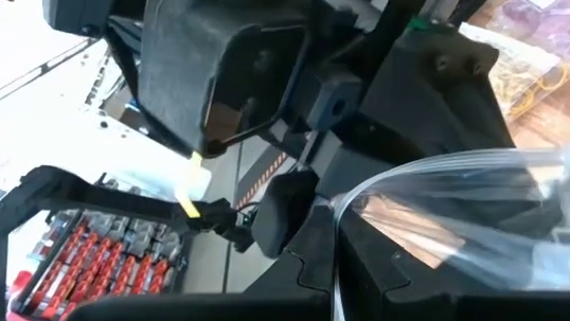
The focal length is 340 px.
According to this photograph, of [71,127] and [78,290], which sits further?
[71,127]

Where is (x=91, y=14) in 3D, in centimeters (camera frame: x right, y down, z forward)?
(-7.8, -6.0, 14.3)

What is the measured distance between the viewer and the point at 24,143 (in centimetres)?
352.4

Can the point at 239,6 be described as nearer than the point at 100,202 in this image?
Yes

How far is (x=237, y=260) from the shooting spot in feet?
9.12

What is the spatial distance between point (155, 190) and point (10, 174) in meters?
1.34

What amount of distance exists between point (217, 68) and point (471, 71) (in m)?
0.10

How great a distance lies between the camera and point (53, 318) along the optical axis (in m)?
2.86

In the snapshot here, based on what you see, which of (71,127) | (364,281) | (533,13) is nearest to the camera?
(364,281)

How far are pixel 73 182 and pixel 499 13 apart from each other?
0.68 metres

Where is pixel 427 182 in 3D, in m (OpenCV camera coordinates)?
(0.050, 0.008, 0.119)

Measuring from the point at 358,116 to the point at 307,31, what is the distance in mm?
40

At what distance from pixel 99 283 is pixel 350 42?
3681mm

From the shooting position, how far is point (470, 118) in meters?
0.13

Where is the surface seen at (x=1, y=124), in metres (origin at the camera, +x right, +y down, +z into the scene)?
(-2.731, -0.347, 3.432)

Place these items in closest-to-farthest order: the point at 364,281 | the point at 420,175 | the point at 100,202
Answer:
the point at 364,281 < the point at 420,175 < the point at 100,202

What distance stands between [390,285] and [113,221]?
13.165 ft

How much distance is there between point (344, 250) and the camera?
0.09m

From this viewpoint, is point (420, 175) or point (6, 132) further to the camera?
point (6, 132)

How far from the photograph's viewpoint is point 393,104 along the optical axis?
0.417 feet

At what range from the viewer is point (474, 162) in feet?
0.37

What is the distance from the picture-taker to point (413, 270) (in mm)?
65

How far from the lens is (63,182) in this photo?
22.46 inches
